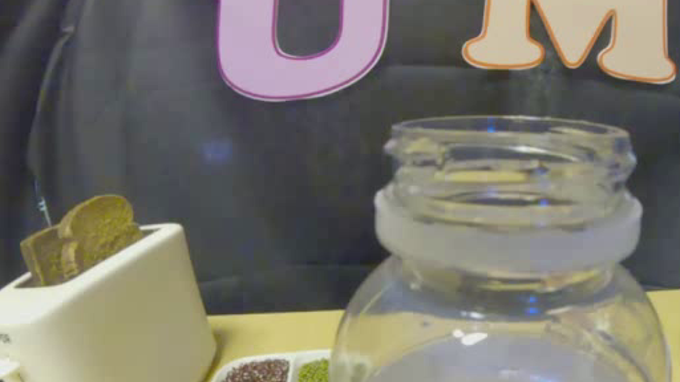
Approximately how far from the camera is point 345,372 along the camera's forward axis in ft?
0.242

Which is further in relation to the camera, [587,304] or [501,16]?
[501,16]

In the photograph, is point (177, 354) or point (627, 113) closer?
point (177, 354)

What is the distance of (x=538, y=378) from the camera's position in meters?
0.055

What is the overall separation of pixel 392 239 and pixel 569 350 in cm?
3.6

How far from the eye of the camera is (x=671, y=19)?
0.509 metres

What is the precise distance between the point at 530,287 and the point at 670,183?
26.59 inches

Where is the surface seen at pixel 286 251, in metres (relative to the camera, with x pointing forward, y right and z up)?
(0.652, -0.082, -0.099)

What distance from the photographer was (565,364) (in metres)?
0.055

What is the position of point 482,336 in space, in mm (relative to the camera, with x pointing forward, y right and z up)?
(60, 21, -25)

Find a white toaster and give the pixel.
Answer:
(101,358)

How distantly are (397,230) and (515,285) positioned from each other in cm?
2.1

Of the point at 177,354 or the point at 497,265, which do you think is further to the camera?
the point at 177,354

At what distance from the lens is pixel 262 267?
2.170 feet

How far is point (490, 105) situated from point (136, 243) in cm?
47.6

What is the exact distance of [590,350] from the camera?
5.5 centimetres

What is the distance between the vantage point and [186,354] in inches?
13.99

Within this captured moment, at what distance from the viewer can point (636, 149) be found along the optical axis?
21.56 inches
